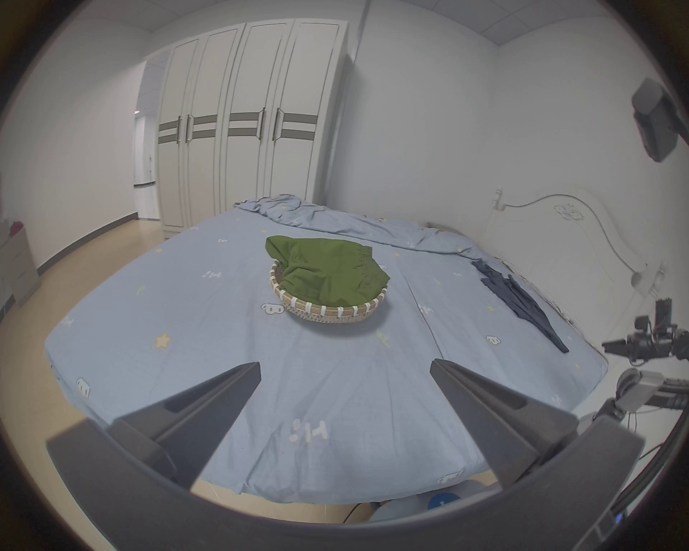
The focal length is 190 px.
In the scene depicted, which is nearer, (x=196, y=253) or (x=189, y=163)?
(x=196, y=253)

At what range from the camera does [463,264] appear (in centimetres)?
94.8

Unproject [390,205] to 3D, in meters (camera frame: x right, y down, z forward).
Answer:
(0.492, -0.750, 1.869)

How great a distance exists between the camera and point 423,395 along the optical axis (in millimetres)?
275

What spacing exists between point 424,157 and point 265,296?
199.7 centimetres

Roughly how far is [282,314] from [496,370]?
520 millimetres

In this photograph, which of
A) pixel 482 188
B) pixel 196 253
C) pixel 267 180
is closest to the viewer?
pixel 196 253

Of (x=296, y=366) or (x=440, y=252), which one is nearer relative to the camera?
(x=296, y=366)

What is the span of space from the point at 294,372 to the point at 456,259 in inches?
41.55

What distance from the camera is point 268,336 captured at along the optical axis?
32.9cm

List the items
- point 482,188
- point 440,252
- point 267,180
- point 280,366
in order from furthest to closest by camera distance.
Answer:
point 482,188
point 267,180
point 440,252
point 280,366

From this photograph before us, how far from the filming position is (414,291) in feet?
1.910

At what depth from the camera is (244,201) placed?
3.741ft

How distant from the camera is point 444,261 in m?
0.896

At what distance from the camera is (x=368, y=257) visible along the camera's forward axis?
48.8cm

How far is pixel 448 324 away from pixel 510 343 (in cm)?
23.0

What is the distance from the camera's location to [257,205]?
1.025 meters

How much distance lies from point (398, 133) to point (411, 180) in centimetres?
50.2

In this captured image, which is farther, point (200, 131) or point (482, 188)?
point (482, 188)

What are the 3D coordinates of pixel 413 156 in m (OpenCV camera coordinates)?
(0.701, -1.199, 1.607)

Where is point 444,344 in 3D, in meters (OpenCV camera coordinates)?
(0.239, 0.164, 0.393)

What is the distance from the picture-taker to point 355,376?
0.295 m

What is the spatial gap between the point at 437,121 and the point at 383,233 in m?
1.568
